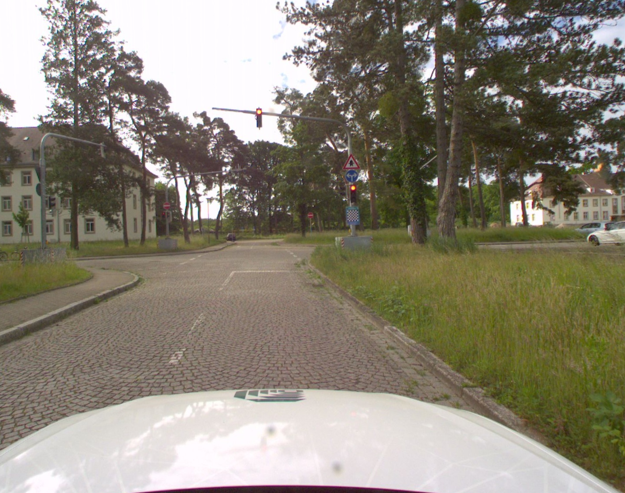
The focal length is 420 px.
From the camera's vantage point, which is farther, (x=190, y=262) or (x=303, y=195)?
(x=303, y=195)

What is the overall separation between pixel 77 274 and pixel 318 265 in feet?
28.4

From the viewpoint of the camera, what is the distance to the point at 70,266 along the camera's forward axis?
49.3 feet

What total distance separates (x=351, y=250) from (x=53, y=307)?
43.3 ft

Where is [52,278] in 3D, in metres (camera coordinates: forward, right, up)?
(12.10, -7.97, -0.96)

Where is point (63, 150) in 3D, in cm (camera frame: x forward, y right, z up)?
(3073, -1956, 740)

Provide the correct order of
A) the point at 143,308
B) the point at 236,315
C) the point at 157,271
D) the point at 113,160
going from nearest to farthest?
1. the point at 236,315
2. the point at 143,308
3. the point at 157,271
4. the point at 113,160

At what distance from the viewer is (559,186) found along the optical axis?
4131cm

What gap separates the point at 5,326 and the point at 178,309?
9.70 feet

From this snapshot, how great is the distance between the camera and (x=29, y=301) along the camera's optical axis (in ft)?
29.5

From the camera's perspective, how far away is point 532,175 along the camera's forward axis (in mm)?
43543

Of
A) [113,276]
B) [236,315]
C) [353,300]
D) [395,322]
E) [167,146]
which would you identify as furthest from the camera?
[167,146]

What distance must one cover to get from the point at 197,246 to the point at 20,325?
3447 centimetres

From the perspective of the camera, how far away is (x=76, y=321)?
7769mm

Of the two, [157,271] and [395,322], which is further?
[157,271]

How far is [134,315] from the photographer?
7771mm

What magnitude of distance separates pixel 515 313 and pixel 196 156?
3734cm

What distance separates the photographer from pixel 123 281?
43.7 feet

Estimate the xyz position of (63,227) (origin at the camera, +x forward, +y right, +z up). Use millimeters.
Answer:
(55878, -35285, 2660)

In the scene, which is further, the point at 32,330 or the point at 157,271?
the point at 157,271

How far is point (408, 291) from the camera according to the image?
7.67 m

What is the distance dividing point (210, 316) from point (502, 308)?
4.61 metres

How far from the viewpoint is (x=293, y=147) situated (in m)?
48.0
